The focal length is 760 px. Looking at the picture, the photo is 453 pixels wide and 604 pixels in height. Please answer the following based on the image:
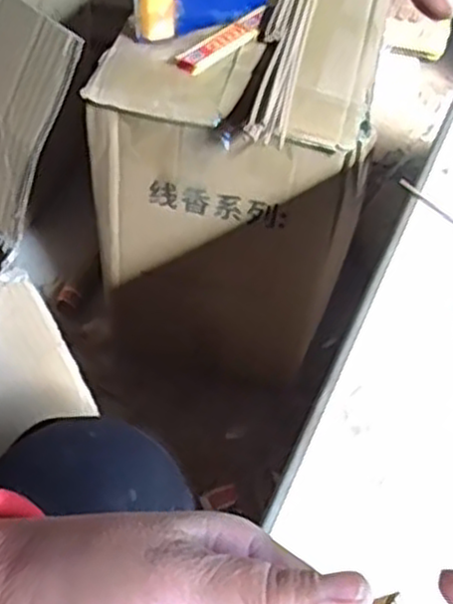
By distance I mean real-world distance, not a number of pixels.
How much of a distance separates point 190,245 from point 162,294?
0.295 feet

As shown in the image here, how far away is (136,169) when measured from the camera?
2.589 feet

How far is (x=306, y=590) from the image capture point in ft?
0.623

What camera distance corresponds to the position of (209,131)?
73.7 cm

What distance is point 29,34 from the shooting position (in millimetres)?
530

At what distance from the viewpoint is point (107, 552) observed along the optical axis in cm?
19.6

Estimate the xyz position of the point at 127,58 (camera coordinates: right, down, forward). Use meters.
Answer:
(-0.097, -0.237, 0.767)

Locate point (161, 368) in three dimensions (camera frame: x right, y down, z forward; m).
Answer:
(-0.083, 0.086, 0.969)

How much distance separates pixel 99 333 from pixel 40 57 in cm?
53.6

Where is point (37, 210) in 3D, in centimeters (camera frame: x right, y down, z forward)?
(-28.6, -13.8, 115.2)

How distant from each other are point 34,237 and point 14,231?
0.591 m

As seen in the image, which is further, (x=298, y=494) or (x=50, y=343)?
(x=50, y=343)

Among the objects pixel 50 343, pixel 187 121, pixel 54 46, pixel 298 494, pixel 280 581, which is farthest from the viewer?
pixel 187 121

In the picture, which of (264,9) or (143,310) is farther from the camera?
(143,310)

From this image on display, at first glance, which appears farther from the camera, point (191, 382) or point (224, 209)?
point (191, 382)

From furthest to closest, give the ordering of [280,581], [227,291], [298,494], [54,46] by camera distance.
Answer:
[227,291] → [54,46] → [298,494] → [280,581]

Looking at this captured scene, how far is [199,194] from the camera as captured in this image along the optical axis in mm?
794

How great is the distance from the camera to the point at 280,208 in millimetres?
794

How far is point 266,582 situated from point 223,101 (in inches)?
23.46

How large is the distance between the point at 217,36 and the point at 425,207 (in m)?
0.288

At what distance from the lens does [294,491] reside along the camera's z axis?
0.452 m

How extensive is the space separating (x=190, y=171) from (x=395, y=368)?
1.128ft

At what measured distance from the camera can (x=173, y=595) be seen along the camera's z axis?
0.614 ft
